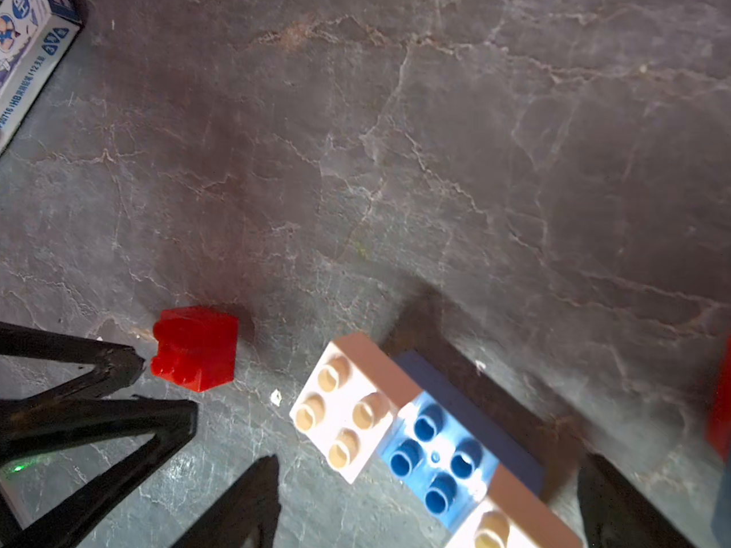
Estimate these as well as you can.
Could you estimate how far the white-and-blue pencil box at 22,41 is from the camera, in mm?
281 mm
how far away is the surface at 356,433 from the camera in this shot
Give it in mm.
130 mm
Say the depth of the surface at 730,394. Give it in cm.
9.5 cm
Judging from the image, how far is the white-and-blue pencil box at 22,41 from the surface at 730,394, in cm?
40.8 cm
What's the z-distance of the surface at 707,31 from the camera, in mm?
102 mm
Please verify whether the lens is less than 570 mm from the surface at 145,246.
yep
